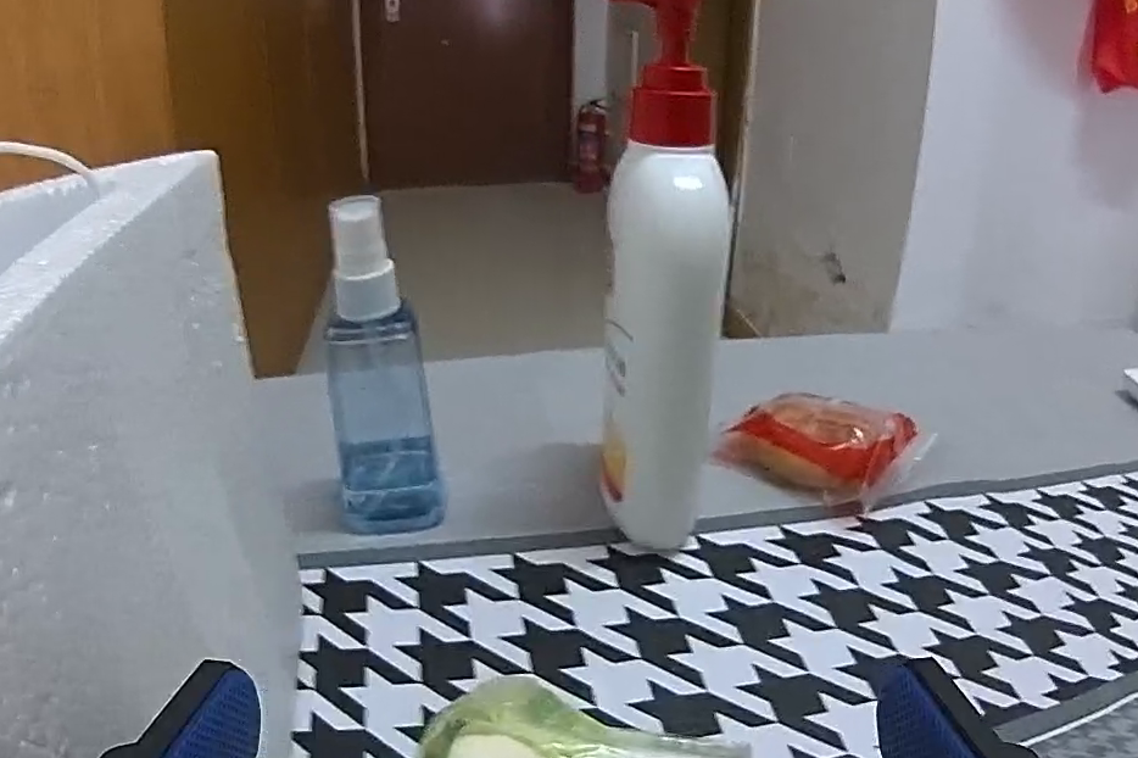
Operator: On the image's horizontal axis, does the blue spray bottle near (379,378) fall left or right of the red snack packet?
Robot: left
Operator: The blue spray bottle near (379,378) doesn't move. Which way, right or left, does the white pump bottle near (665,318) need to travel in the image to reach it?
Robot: left
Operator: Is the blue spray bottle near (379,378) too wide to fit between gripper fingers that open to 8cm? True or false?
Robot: false
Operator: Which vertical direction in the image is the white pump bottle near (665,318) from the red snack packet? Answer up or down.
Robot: up
